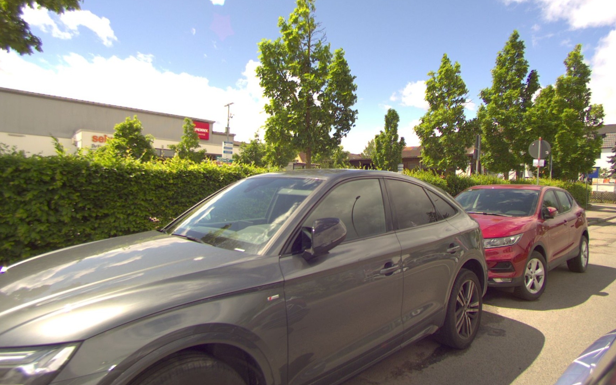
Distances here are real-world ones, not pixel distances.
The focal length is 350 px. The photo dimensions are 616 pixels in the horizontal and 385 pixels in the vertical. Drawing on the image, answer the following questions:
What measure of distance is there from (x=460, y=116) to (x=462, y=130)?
56 centimetres

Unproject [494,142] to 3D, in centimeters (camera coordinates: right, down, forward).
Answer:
(893, -232, 1694)

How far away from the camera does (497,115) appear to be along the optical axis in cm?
1648

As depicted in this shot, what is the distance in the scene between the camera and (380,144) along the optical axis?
42.3 m

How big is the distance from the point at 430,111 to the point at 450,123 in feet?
6.34

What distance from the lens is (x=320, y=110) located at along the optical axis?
8147mm

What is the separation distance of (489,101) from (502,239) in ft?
50.9

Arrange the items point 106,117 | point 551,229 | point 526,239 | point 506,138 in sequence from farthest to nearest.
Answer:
point 106,117 → point 506,138 → point 551,229 → point 526,239

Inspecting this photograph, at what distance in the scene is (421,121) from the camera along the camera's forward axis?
47.2ft

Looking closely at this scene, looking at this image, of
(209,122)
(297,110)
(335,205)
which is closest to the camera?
(335,205)

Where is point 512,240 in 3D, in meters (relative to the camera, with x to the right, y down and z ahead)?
(2.75, 0.62, 4.78)

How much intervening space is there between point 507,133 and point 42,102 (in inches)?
1511

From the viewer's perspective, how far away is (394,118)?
41.8m

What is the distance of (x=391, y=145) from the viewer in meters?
42.5

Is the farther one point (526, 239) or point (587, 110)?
point (587, 110)

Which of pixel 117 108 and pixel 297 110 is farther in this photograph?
pixel 117 108

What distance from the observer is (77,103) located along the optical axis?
34508mm

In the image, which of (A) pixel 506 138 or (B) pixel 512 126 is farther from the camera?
(A) pixel 506 138

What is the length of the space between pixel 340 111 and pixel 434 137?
21.2 feet

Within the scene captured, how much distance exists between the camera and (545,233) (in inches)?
199

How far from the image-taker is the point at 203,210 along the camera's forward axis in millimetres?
3059

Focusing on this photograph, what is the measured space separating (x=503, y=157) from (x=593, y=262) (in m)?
10.7

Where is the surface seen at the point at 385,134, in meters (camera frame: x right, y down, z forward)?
(9.22, -6.68, 42.16)
